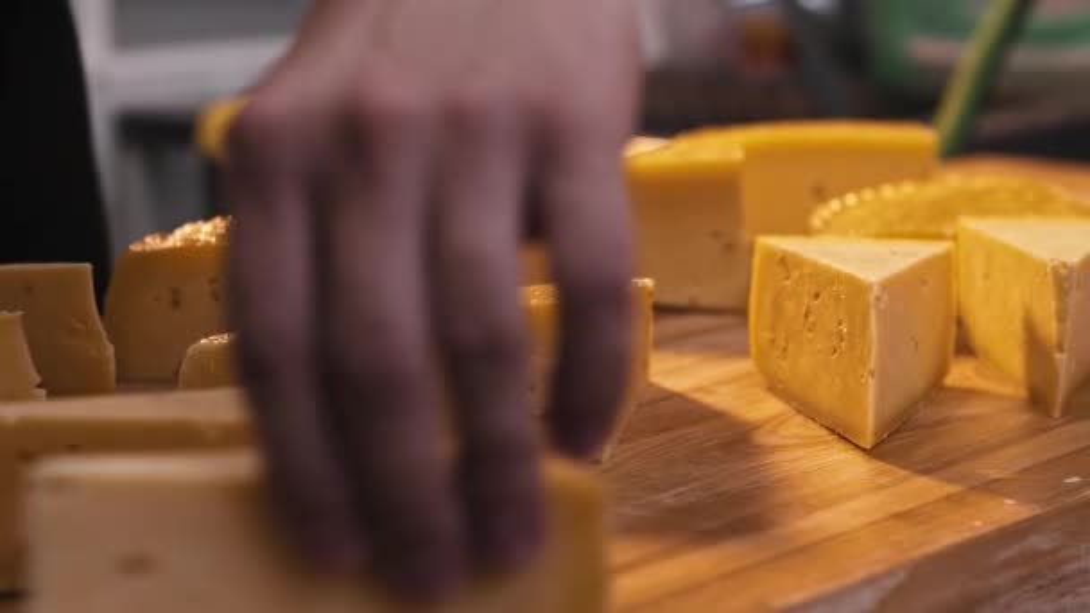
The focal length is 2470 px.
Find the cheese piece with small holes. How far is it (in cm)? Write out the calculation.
Location: (820, 165)
Edges: (678, 138), (936, 144)
Span in pixels = sqrt((936 - 678)^2 + (144 - 138)^2) = 258 px
True span: about 11.0 cm
Distance = focal length * true span / span in pixels = 2470 * 11.0 / 258 = 105.3 cm
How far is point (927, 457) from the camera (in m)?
0.81
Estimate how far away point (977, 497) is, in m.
0.77
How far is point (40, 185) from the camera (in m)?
0.89
